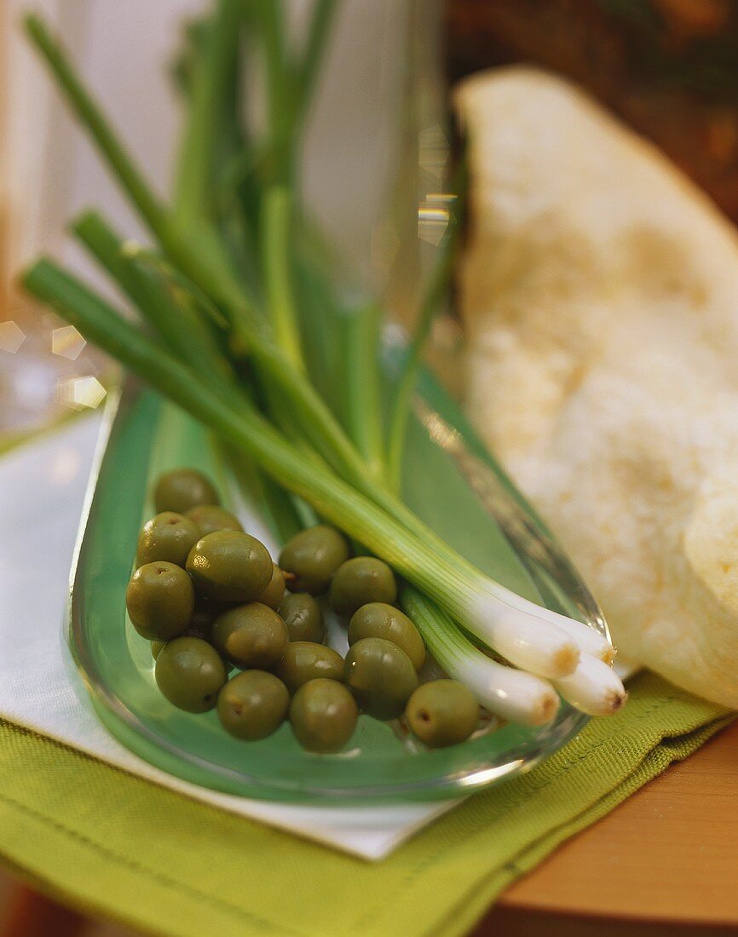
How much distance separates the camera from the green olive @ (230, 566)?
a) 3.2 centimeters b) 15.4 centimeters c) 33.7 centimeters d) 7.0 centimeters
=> c)
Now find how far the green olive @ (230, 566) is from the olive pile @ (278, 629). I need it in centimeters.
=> 2.0 centimeters
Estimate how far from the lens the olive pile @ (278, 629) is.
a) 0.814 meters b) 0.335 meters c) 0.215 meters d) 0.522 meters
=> b)
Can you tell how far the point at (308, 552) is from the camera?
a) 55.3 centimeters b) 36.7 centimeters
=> b)
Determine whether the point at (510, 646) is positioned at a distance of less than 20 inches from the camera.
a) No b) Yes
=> b)
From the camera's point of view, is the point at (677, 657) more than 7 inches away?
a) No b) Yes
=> b)
